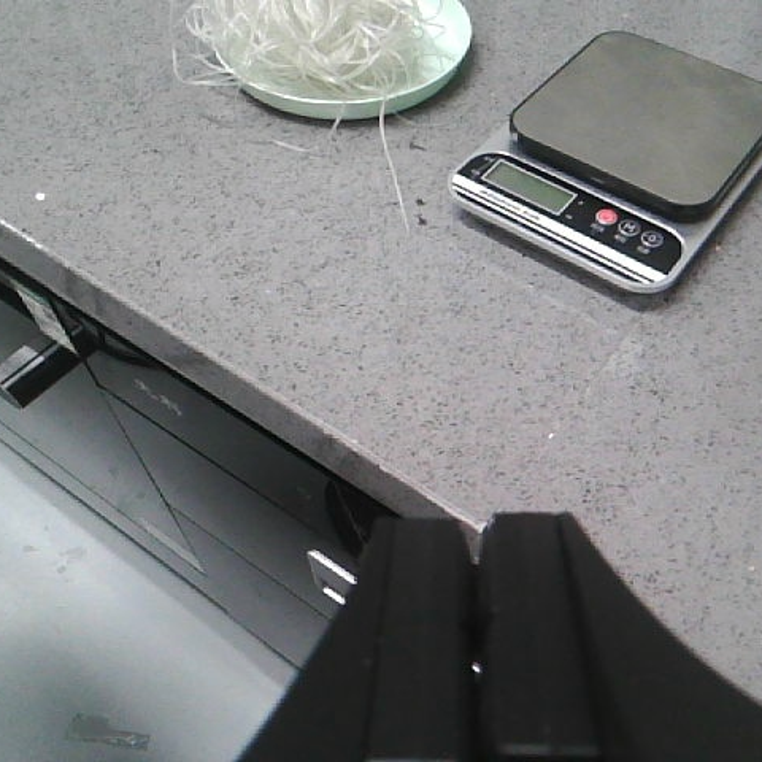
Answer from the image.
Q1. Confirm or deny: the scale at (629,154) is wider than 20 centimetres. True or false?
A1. false

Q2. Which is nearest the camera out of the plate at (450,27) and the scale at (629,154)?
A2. It's the scale.

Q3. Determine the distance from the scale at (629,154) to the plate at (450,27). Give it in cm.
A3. My estimate is 20.2 centimetres.

